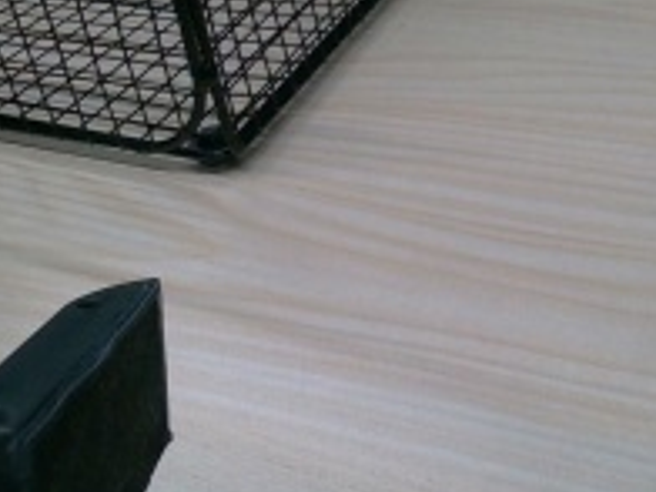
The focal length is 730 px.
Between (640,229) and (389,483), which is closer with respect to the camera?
(389,483)

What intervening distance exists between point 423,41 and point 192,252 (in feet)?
0.47

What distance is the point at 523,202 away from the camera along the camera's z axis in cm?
21.2

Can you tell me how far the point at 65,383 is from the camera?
0.228 feet

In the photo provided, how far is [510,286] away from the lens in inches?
7.37

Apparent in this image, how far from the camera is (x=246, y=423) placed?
0.538 feet

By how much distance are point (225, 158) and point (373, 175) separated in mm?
49

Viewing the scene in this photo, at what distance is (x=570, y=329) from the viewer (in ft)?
0.57

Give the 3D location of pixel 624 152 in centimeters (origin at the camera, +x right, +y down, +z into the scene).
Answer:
(9.3, -2.9, 22.5)

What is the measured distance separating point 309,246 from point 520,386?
0.242ft

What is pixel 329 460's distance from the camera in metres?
0.15

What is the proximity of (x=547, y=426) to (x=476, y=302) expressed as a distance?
4.0cm

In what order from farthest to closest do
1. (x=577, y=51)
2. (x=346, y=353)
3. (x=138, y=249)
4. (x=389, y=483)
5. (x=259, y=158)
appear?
1. (x=577, y=51)
2. (x=259, y=158)
3. (x=138, y=249)
4. (x=346, y=353)
5. (x=389, y=483)

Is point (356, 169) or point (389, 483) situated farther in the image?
point (356, 169)

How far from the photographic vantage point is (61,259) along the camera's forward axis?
0.709 feet

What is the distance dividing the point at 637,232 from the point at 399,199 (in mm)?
68

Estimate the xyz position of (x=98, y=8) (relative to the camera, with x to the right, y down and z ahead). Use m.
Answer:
(-0.109, -0.113, 0.354)

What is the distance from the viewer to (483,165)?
0.23m

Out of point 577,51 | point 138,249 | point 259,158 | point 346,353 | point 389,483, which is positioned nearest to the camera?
point 389,483

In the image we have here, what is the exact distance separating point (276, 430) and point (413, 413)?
31mm

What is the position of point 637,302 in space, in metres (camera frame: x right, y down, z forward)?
(0.077, 0.014, 0.177)

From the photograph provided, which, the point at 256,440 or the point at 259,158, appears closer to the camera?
the point at 256,440

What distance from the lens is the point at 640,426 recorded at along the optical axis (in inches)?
5.97
